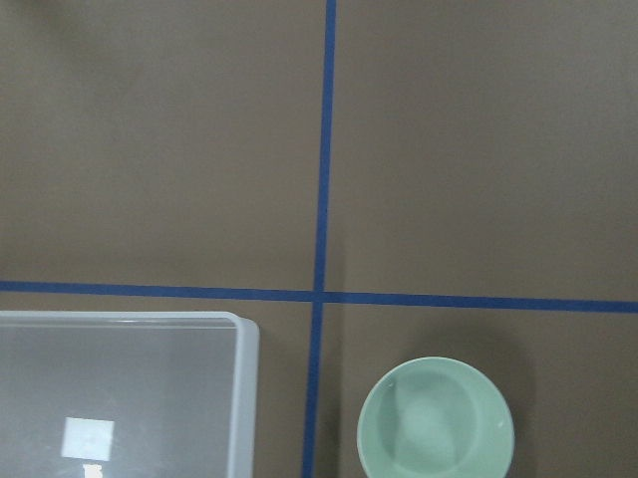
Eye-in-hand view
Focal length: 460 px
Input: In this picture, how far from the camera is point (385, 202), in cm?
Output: 43.2 cm
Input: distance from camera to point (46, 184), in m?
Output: 0.458 m
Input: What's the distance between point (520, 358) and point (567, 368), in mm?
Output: 40 mm
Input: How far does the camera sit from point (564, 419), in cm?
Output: 39.6 cm
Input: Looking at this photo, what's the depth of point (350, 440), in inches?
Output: 16.0 in
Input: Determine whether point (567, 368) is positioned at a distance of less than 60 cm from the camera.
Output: yep
